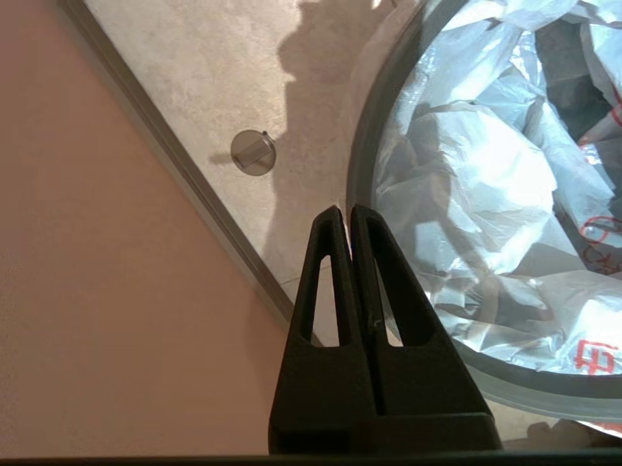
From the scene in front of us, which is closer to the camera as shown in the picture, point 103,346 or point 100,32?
point 103,346

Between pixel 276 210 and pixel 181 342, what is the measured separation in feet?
0.71

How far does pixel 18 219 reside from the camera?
345 millimetres

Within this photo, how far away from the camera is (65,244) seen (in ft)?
1.22

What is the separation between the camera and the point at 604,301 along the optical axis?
23.3 cm

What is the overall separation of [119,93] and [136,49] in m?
0.06

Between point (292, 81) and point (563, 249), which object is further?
point (292, 81)

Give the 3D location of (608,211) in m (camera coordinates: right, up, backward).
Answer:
(0.203, 0.015, -0.286)

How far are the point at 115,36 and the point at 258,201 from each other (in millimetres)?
264

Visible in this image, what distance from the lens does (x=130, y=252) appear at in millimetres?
430

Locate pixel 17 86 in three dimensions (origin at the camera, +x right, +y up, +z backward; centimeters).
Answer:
(-27.3, 13.7, -39.0)

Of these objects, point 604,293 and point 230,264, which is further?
point 230,264

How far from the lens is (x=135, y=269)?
42.6 centimetres

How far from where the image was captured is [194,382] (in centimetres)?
43.2

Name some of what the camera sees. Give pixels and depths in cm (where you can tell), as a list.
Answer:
- new bag (477, 167)
- round door stop (253, 152): 54.0 cm

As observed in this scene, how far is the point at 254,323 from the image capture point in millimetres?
553

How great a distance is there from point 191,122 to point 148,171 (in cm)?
9.3

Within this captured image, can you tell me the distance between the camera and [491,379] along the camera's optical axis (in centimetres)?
23.3
